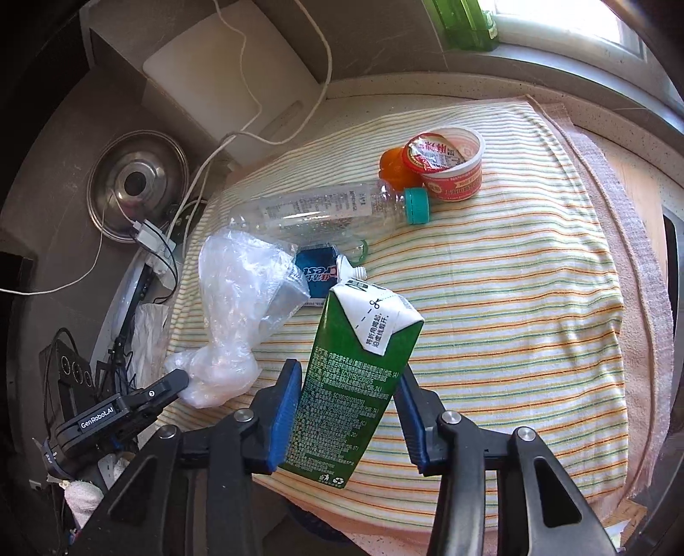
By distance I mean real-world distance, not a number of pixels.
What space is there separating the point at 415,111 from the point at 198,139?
0.44 m

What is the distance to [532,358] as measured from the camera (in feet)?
0.46

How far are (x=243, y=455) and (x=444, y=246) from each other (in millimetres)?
200

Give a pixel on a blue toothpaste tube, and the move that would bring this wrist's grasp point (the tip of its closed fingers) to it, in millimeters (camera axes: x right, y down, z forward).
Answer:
[321, 269], offset (-22, -61, 103)

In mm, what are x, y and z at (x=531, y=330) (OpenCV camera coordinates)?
(127, 23, 145)

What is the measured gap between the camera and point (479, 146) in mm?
172

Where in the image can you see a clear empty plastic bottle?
(316, 214)

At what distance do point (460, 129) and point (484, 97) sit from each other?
234 millimetres

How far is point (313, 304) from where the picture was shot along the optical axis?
242 millimetres

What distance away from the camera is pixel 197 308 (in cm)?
33.7

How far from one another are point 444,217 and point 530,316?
4.46 inches

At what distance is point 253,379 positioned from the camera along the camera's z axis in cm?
18.9

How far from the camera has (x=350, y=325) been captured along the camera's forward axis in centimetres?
10.3

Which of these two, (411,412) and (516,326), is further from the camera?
(516,326)

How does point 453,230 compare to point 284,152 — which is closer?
point 453,230

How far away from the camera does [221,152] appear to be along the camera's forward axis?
436 mm

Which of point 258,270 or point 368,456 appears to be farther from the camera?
point 258,270

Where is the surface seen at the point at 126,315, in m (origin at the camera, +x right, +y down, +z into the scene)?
(-0.460, 0.039, 0.417)

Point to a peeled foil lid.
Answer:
(432,152)

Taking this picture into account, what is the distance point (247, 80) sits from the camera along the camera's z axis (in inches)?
14.42
